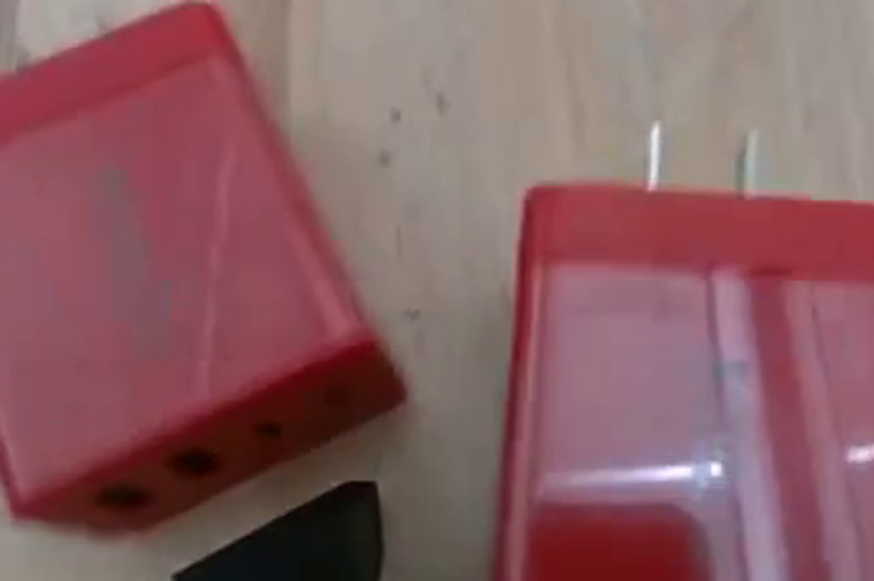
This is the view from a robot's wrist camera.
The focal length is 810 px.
* **claw tip to the red rectangular plastic block located at <171, 349> distance (cm):** 5.9
